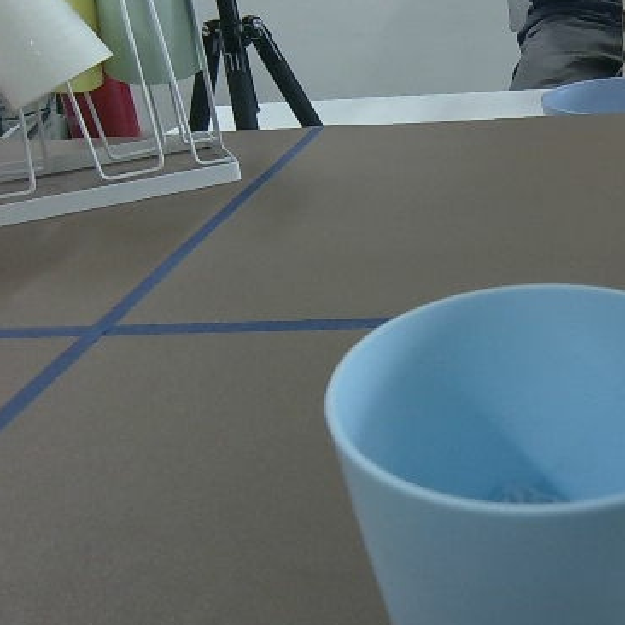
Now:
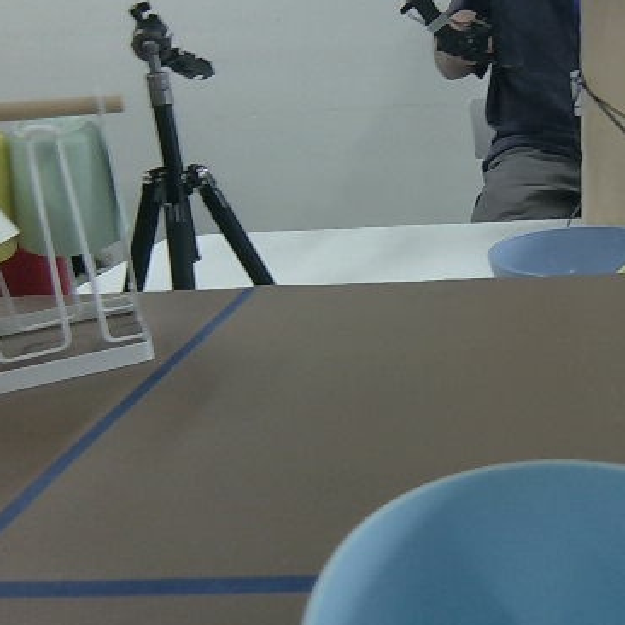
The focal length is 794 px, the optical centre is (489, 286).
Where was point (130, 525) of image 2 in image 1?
[258, 290]
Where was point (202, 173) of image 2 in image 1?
[257, 24]
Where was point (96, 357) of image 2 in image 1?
[190, 175]
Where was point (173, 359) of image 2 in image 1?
[260, 179]
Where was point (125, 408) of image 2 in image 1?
[226, 215]
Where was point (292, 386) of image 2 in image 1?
[377, 196]
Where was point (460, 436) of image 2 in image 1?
[541, 227]
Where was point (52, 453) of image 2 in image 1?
[170, 245]
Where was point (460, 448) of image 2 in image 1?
[543, 235]
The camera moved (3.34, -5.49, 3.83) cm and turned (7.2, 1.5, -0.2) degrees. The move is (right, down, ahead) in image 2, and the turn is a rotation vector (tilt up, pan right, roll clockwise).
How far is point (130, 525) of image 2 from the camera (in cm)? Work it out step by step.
Match in image 1: (258, 290)
Lens distortion: small
With the camera's turn undone = (258, 290) rotated by (-7.2, -1.5, 0.2) degrees = (233, 390)
Parallax in y = 390 - 525 = -135 px
Pixels from centre = 390 - 286 = 104 px
Depth = (focal length × move down - pixels from centre × move ahead) / parallax = (794 × (-5.49) - 104 × 3.83) / (-135) = (-4359.06 - 398.32) / (-135) = -4757.38 / (-135) = 35.2 cm
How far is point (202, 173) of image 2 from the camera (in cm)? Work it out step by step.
Match in image 1: (257, 24)
Lens distortion: small
With the camera's turn undone = (257, 24) rotated by (-7.2, -1.5, 0.2) degrees = (243, 128)
Parallax in y = 128 - 173 = -45 px
Pixels from centre = 128 - 286 = -158 px
Depth = (focal length × move down - pixels from centre × move ahead) / parallax = (794 × (-5.49) - (-158) × 3.83) / (-45) = (-4359.06 - (-605.14)) / (-45) = -3753.92 / (-45) = 83.4 cm
